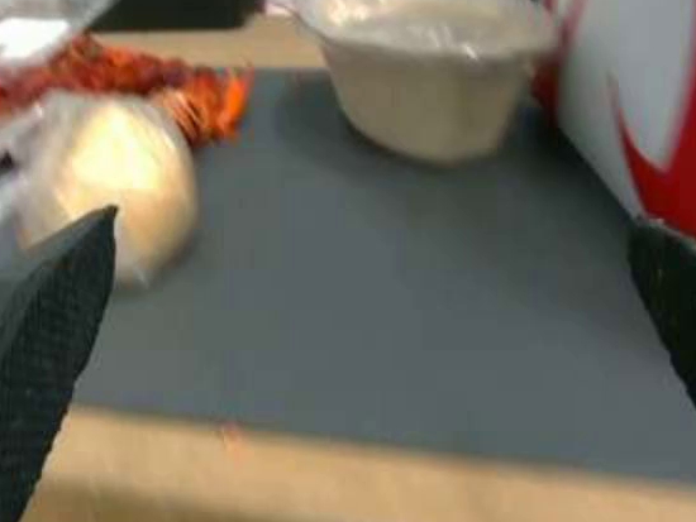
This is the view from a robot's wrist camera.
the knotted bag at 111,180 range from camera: 26.3 cm.
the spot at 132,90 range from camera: 49.1 cm.
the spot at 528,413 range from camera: 21.2 cm.
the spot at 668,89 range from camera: 25.7 cm.
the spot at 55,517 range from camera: 19.6 cm.
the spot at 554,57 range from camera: 39.0 cm.
